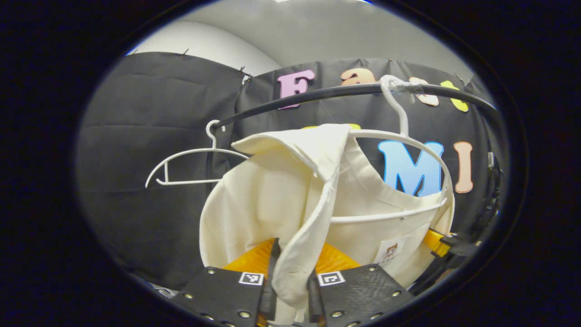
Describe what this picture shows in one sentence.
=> A gripper reaches toward a cream garment on a white hanger, with a rail, another hanger and colourful letters on a dark backdrop around it.
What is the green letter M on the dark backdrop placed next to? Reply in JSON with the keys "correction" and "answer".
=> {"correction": "The letter M is blue, not green.", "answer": "It is next to a letter I."}
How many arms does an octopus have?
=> An octopus has eight arms.
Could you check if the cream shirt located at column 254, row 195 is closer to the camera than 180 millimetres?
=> yes
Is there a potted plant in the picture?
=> No, there isn't one.
